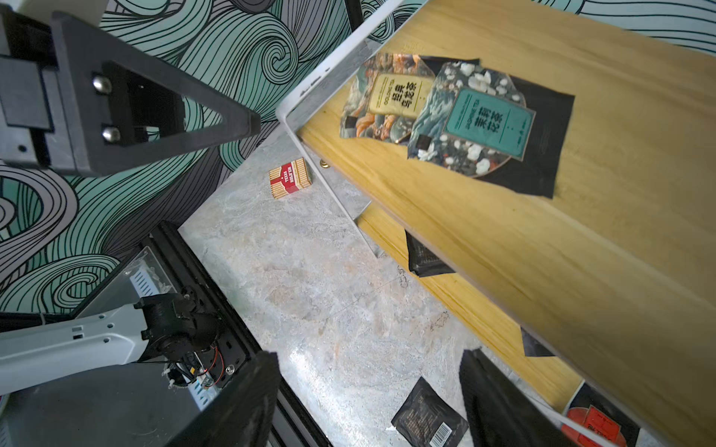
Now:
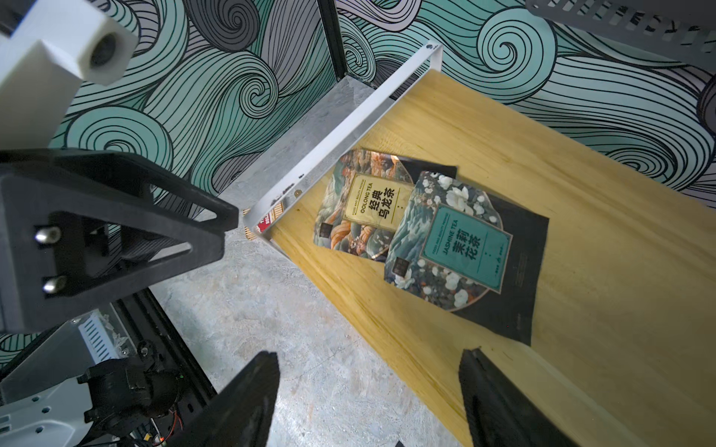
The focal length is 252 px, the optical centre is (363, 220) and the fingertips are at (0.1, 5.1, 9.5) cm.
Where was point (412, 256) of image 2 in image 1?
[434, 132]
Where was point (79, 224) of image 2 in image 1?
[125, 84]
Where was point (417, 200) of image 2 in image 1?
[439, 86]
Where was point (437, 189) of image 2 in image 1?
[459, 75]
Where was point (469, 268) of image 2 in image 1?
[491, 139]
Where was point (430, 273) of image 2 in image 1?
[452, 146]
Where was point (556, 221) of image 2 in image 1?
[582, 98]
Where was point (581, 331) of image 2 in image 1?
[606, 190]
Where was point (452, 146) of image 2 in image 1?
[475, 43]
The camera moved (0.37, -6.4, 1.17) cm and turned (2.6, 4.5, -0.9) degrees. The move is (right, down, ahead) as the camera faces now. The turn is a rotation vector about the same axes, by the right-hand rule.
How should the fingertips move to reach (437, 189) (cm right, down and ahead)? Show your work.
In image 1: (459, 75)
Lens distortion: small, but non-square pixels can throw off triangulation
Estimated depth ≈ 17.2 cm
Right of the camera = (x − centre x) × depth ÷ focal length = (437 − 363) × 17.2 ÷ 252 = 5.1 cm
Down from the camera = (y − centre y) × depth ÷ focal length = (189 − 220) × 17.2 ÷ 252 = -2.1 cm
From the fingertips = (right, down, depth) − fingertips = (5.1, -2.1, 17.2) − (0.1, 5.1, 9.5) = (5.0, -7.2, 7.7) cm
Is that point where the fingertips would close? no
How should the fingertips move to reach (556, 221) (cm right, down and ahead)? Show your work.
In image 1: (582, 98)
Lens distortion: small
Without the rotation = (582, 98) rotated by (-2.6, -4.5, 0.9) degrees = (547, 122)
Disparity in y = 122 − 221 = -99 px
Pixels from centre = 122 − 220 = -98 px
Depth = (focal length × move down − pixels from centre × move ahead) ÷ disparity = (252 × (-6.4) − (-98) × 1.17) ÷ (-99) = (-1612.8 − (-114.66)) ÷ (-99) = -1498.14 ÷ (-99) = 15.1 cm
Right of the camera = (x − centre x) × depth ÷ focal length = (556 − 363) × 15.1 ÷ 252 = 11.6 cm
Down from the camera = (y − centre y) × depth ÷ focal length = (221 − 220) × 15.1 ÷ 252 = 0.1 cm
From the fingertips = (right, down, depth) − fingertips = (11.6, 0.1, 15.1) − (0.1, 5.1, 9.5) = (11.5, -5.0, 5.6) cm
Is that point where the fingertips would close? no
